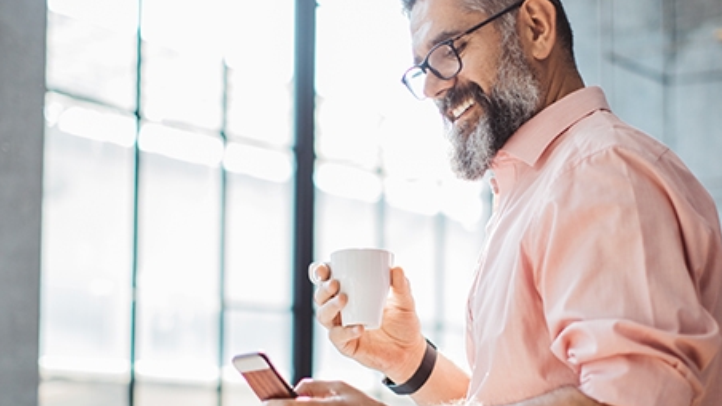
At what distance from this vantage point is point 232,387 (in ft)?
14.0

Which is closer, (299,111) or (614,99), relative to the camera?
(299,111)

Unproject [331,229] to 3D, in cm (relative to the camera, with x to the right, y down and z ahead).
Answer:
(-10, 9, 434)

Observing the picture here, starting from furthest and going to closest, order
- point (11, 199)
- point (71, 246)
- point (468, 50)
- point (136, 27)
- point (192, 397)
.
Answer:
point (71, 246) > point (192, 397) > point (136, 27) > point (11, 199) > point (468, 50)

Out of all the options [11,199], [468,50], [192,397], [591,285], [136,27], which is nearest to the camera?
[591,285]

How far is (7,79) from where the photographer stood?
293 cm

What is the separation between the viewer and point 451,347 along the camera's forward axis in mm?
4777

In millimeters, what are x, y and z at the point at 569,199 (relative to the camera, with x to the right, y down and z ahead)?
(241, -5, 1457)

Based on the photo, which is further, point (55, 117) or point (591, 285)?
point (55, 117)

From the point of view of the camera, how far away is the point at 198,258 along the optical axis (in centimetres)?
409

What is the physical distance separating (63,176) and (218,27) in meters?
1.83

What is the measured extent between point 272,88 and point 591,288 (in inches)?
112

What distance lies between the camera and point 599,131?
1.53m

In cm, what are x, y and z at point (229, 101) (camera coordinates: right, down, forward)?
(-41, -32, 400)

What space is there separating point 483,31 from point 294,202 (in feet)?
7.88

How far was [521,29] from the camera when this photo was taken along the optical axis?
177cm

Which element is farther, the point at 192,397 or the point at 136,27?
the point at 192,397

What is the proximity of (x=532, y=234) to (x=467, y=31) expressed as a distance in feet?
1.28

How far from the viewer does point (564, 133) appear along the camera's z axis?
1.67 metres

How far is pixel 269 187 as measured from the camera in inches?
164

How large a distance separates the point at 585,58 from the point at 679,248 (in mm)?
3652

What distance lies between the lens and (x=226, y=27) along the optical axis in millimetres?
3999

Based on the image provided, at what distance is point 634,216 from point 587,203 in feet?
0.21
